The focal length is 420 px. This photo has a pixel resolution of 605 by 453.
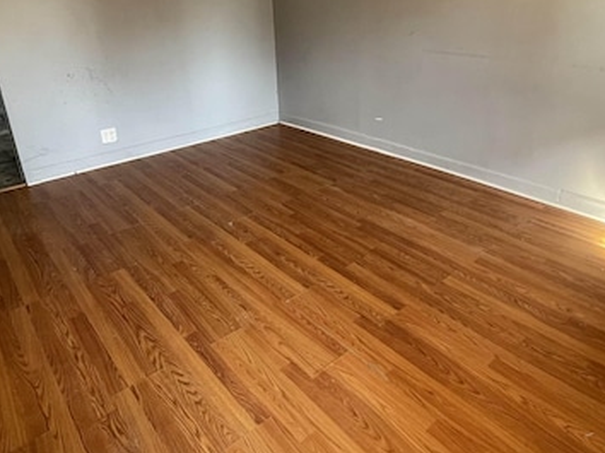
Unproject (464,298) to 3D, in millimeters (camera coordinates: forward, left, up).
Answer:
(1993, -718, -301)

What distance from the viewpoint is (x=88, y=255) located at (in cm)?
235

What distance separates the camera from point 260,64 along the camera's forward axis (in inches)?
163

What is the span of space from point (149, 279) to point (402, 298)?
124 centimetres

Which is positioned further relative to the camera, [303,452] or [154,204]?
[154,204]

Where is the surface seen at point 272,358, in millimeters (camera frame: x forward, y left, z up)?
(1725, 123, -494)

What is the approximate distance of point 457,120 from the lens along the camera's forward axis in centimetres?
299

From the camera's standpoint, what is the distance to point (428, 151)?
3266mm

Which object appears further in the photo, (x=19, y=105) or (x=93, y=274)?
(x=19, y=105)

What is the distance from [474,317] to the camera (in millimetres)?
1889

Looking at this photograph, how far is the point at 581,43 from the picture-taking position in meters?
2.28

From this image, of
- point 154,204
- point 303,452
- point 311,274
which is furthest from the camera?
point 154,204

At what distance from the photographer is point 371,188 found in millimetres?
3014

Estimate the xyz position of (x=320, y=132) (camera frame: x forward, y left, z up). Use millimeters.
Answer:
(4111, -166, 959)

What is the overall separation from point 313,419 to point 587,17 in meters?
2.41

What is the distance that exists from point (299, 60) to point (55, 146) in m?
2.29

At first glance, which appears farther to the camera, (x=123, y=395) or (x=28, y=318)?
(x=28, y=318)

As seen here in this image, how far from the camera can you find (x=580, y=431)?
57.1 inches

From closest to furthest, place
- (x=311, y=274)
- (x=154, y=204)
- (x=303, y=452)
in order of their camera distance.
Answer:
1. (x=303, y=452)
2. (x=311, y=274)
3. (x=154, y=204)

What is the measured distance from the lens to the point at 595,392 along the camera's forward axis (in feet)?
5.15

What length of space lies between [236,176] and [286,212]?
0.73 meters

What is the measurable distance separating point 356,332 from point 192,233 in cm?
120

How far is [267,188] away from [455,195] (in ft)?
4.25
